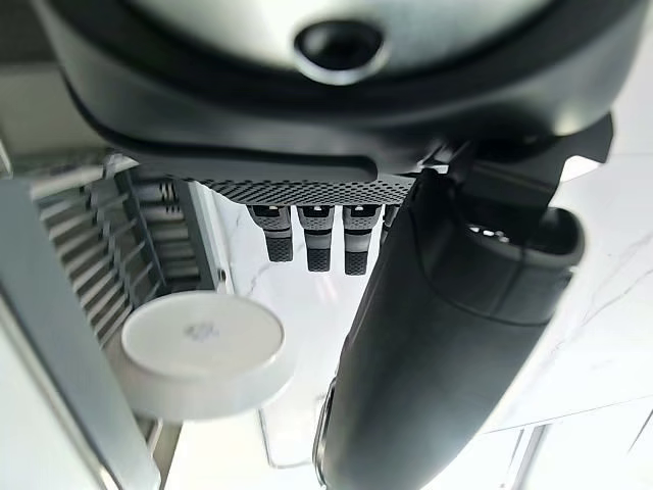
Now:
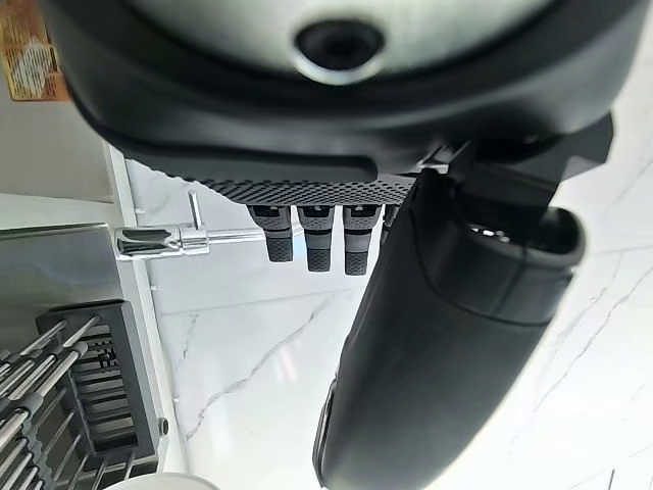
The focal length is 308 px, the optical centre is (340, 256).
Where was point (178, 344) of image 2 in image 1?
[231, 216]
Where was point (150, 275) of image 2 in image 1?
hidden
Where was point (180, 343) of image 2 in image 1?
[233, 215]
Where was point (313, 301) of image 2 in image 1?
hidden
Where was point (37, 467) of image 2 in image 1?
[120, 280]
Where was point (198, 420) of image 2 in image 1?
[250, 287]
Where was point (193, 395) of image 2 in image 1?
[245, 265]
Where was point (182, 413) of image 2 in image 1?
[236, 280]
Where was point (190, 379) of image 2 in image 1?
[242, 250]
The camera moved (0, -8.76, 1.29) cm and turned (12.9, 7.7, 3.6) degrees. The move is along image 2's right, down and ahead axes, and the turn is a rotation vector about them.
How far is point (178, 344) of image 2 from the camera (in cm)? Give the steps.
Same point in image 1: (231, 216)
Lens distortion: small
With the camera's turn undone = (231, 216) rotated by (-12.9, -7.7, -3.6) degrees = (182, 294)
Shift in y = 294 − 344 = -50 px
Pixels from centre = 294 − 256 = 38 px
Depth = (focal length × move down − pixels from centre × move ahead) ÷ shift = (308 × (-8.76) − 38 × 1.29) ÷ (-50) = (-2698.08 − 49.02) ÷ (-50) = -2747.1 ÷ (-50) = 54.9 cm
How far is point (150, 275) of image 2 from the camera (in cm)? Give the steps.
Same point in image 1: hidden, so can't triangulate
Estimated depth ≈ 51.0 cm
